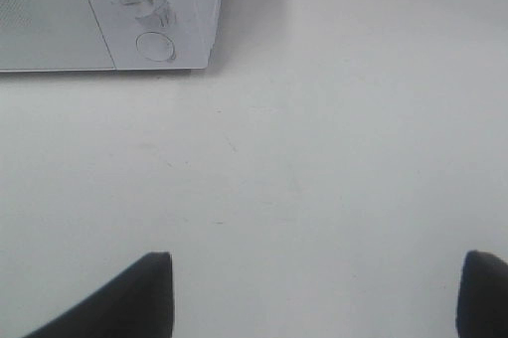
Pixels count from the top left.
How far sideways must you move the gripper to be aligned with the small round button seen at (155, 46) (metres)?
0.151 metres to the left
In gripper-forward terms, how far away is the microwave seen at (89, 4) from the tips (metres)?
Approximately 0.374 metres
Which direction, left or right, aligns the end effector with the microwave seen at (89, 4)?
Left
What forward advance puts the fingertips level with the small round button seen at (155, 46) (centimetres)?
Approximately 39.8 centimetres
